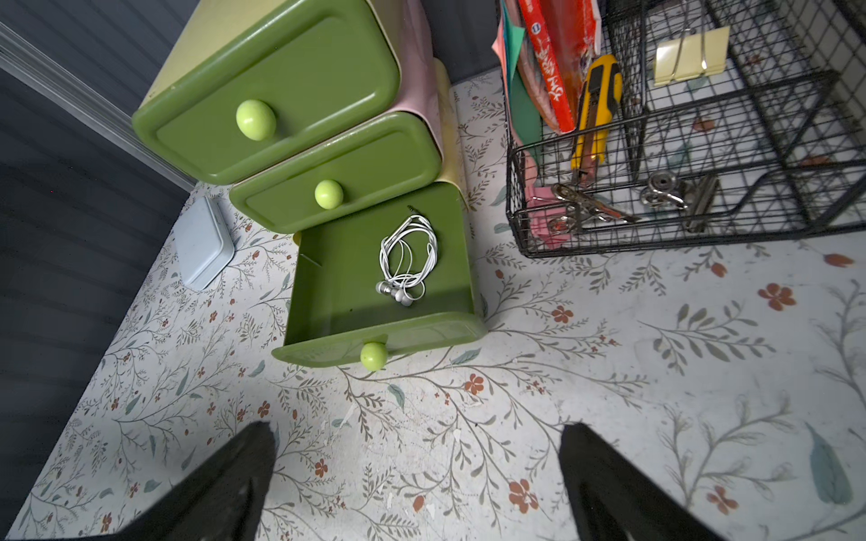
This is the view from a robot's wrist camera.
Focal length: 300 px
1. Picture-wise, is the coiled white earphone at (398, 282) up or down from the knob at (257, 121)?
Down
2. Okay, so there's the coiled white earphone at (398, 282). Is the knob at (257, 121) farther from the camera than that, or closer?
Closer
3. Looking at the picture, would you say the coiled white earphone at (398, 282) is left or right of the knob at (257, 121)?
Right
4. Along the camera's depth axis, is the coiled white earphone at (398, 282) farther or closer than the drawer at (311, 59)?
Farther
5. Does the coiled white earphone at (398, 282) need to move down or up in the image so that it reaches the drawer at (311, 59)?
Up
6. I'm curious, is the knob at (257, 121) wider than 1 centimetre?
Yes
